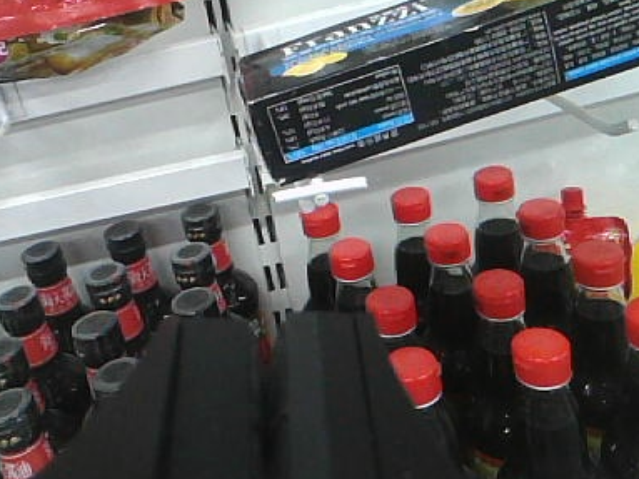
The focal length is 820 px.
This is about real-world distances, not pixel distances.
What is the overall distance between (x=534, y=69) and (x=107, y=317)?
13.23 inches

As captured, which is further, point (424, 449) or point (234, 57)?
point (234, 57)

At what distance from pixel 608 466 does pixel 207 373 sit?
472 mm

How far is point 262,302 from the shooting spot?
0.756 m

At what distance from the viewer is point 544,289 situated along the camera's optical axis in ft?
2.005

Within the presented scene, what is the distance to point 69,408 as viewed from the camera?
0.591 m

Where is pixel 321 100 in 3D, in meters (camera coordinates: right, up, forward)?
(0.001, 0.054, 0.316)

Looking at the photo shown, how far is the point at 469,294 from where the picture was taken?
0.588m

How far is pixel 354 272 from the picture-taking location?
1.965 ft

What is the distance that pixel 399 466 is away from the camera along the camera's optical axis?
84 mm

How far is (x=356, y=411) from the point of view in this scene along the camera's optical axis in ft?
0.305

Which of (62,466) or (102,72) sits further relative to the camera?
(102,72)

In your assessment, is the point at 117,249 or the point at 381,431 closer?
the point at 381,431

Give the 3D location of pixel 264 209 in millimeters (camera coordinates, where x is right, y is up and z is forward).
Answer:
(-48, 26, 716)

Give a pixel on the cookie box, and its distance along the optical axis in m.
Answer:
(501, 34), 0.316 m

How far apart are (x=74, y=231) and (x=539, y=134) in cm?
41.0

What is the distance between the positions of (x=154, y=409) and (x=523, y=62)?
0.865 feet

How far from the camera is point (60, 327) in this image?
65.4 cm
